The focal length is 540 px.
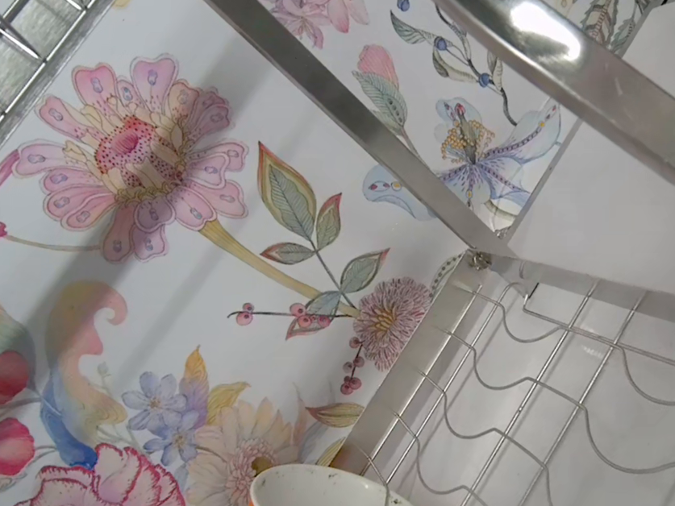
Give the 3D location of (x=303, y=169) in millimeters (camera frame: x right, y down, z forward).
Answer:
(-24, -68, 523)

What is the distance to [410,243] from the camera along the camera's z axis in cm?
55.1

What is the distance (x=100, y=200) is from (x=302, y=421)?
0.241 metres

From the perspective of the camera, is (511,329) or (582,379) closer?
(582,379)

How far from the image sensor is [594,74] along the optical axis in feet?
0.539

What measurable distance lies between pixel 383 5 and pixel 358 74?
64 mm

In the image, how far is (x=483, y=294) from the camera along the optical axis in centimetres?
43.8

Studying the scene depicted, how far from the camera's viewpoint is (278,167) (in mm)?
518

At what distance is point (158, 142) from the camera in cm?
49.2

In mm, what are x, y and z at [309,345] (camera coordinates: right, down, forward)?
(-22, 83, 533)

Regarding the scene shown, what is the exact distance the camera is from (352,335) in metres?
0.542

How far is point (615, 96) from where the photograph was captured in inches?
6.39

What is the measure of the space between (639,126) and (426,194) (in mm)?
237

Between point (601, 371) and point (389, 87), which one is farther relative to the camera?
point (389, 87)

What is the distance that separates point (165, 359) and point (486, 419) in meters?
0.277

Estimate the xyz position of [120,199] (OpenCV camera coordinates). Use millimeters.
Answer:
(-160, -35, 488)

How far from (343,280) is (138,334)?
0.176 m

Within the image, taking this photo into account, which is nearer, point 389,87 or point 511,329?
point 511,329

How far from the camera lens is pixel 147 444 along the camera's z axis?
505 millimetres

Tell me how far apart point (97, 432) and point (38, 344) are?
79 mm

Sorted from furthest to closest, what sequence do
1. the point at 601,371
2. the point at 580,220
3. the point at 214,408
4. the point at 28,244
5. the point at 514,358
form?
the point at 214,408 → the point at 28,244 → the point at 580,220 → the point at 514,358 → the point at 601,371

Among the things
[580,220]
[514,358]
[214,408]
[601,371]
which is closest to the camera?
[601,371]

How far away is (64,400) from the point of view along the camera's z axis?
48.8cm
